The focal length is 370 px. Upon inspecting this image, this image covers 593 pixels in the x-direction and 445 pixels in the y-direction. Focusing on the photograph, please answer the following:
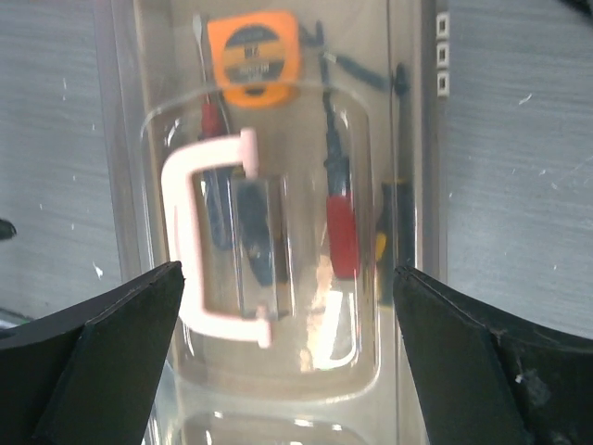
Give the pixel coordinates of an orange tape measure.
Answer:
(252, 57)

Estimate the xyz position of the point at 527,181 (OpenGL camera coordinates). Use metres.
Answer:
(0.234, 0.045, -0.356)

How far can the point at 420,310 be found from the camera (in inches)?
4.64

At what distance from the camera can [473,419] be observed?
0.273 ft

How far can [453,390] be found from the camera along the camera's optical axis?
0.094 m

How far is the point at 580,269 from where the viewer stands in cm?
35.6

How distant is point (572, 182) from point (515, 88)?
0.106 metres

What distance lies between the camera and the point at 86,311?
0.301 feet

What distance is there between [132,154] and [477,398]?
45.8 cm

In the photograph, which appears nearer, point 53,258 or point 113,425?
point 113,425

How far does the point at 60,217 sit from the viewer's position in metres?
0.488

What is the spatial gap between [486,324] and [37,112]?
570mm

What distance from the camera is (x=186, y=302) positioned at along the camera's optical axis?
0.217m

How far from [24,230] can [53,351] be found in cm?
54.5

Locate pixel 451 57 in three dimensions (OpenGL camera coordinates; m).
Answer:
(0.158, 0.167, -0.357)

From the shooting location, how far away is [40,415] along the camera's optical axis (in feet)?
0.222

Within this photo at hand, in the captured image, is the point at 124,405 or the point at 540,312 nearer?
the point at 124,405

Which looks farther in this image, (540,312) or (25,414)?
(540,312)
